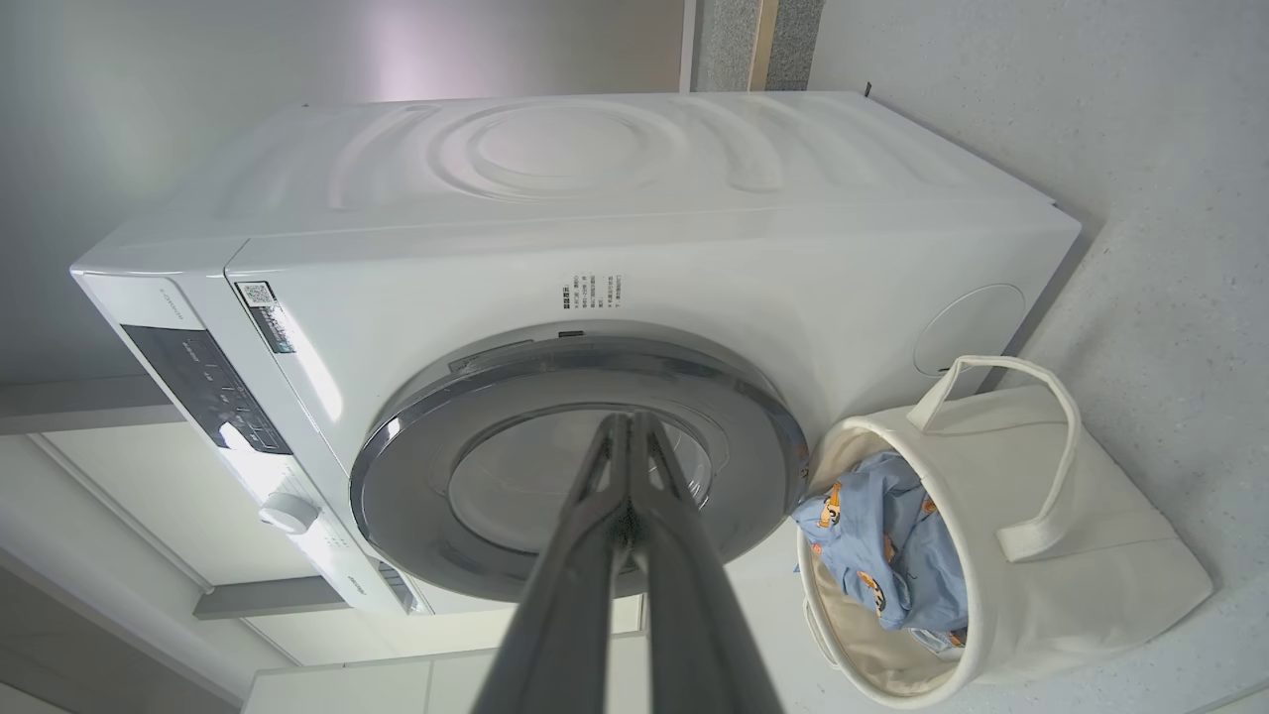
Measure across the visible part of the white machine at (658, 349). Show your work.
Physical size ≈ 80.9 cm
Edges: (146, 365), (1008, 339)
Size in the image = √((1008 - 146)² + (365 - 339)²) = 862 px
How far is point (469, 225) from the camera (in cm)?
38.3
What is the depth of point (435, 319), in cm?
39.4
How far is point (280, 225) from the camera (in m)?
0.39
